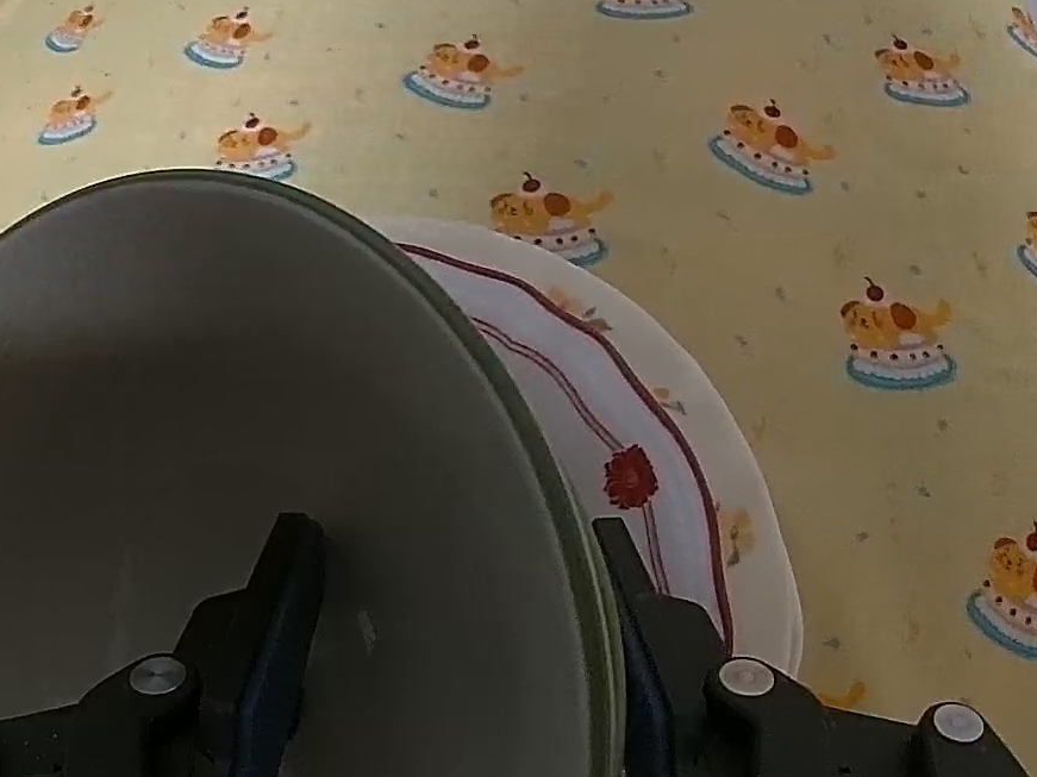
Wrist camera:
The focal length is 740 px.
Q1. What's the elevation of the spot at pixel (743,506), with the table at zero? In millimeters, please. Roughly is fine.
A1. The spot at pixel (743,506) is 44 millimetres above the table.

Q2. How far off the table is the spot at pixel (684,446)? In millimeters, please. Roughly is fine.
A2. Relative to the table, the height of the spot at pixel (684,446) is 51 millimetres.

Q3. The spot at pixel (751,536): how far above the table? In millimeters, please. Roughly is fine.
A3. The spot at pixel (751,536) is 44 millimetres above the table.

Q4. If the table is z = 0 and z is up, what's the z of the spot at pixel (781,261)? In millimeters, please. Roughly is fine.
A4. Relative to the table, the height of the spot at pixel (781,261) is 0 millimetres.

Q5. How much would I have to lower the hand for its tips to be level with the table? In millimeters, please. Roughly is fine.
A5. The tool tip's height over the table is 68 millimetres.

